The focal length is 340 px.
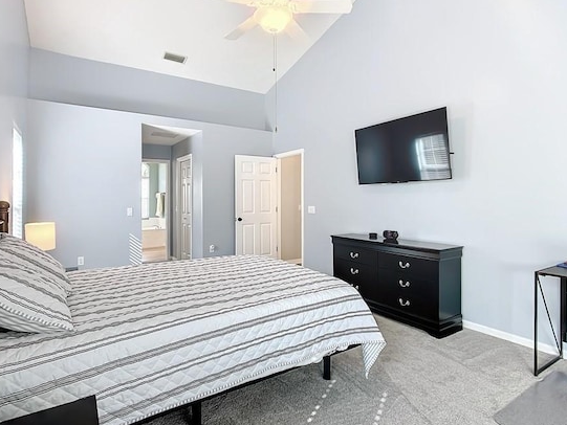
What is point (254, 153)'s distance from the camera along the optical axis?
20.0 ft

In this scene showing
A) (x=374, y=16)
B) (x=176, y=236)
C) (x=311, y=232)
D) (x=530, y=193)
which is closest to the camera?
(x=530, y=193)

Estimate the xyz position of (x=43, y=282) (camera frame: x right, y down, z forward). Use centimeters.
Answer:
(-121, 35, 175)

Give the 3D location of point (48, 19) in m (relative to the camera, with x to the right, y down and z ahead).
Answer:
(-2.98, -2.46, 4.25)

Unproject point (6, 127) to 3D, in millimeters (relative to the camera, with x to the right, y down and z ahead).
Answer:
(-2380, -740, 2930)

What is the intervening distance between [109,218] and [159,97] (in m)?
2.17

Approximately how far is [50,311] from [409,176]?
3377 millimetres

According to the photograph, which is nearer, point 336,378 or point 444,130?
point 336,378

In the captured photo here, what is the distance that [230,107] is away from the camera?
625 cm

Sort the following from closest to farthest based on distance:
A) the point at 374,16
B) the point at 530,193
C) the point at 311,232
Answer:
the point at 530,193
the point at 374,16
the point at 311,232

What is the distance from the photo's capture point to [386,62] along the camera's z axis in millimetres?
4063

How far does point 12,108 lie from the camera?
3198 mm

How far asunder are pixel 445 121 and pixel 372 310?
6.96 ft

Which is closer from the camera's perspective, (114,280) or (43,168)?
(114,280)

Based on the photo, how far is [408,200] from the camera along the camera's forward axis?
12.9 ft

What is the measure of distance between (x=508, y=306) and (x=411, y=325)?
87cm

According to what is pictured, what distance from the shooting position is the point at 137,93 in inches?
214

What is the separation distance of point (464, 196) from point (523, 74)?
3.87 ft

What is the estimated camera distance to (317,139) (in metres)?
5.27

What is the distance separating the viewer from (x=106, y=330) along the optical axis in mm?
1559

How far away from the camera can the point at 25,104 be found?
417 cm

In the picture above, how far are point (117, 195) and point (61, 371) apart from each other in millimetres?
3906

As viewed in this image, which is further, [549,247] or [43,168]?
[43,168]
